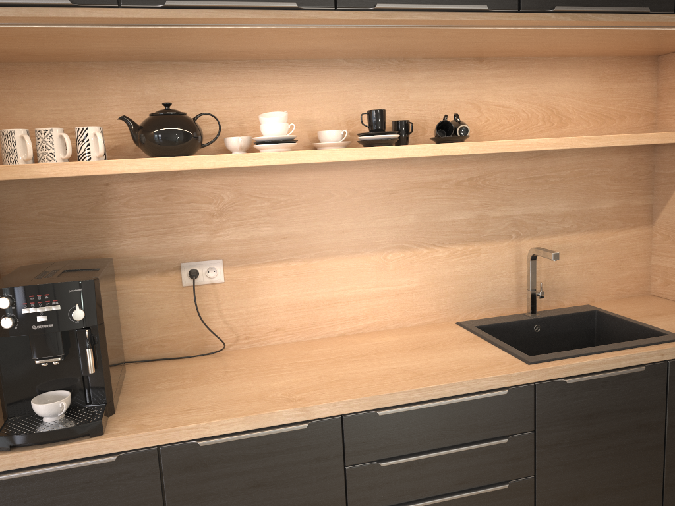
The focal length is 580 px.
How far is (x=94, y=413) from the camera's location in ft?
5.11

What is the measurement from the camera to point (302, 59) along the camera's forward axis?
207 centimetres

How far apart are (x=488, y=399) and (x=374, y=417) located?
36 cm

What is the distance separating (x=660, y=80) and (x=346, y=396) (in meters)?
1.91

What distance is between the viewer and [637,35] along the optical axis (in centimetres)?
195

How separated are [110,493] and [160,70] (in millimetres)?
1309

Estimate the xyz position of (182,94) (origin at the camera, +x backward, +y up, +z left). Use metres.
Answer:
(-1.98, 0.54, 0.53)

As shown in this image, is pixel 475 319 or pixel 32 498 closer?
pixel 32 498

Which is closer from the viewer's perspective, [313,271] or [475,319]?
[313,271]

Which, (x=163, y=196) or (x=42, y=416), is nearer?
(x=42, y=416)

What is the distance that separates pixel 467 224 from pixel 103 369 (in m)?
1.44

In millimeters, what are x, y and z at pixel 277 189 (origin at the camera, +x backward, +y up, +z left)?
(-2109, 230, 218)

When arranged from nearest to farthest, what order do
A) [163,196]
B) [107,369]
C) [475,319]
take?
[107,369]
[163,196]
[475,319]

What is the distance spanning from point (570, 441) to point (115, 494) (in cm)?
137

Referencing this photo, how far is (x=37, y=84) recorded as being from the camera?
1862 mm

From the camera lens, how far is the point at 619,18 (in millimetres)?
1709

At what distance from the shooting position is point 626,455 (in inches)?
76.5

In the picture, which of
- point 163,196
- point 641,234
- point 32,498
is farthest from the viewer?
point 641,234

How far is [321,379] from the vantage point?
5.95 ft

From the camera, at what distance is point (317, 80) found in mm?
2092

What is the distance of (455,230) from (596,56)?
0.92 m

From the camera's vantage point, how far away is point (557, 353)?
1.91 meters

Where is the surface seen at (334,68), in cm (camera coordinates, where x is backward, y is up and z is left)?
(-210, 66, 1)
